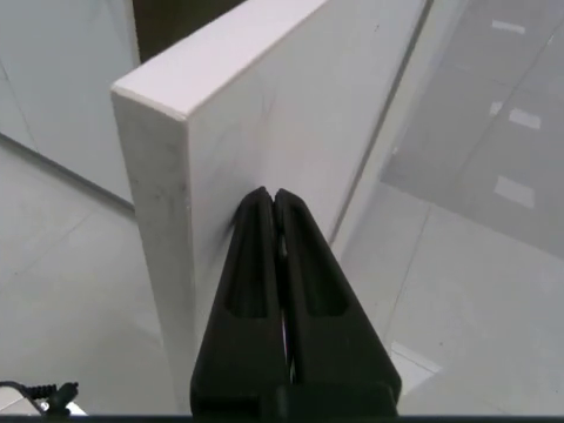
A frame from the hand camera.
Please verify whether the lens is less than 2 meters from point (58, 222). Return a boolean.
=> true
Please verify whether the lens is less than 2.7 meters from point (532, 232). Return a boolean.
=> true
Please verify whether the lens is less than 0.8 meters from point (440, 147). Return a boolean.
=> false
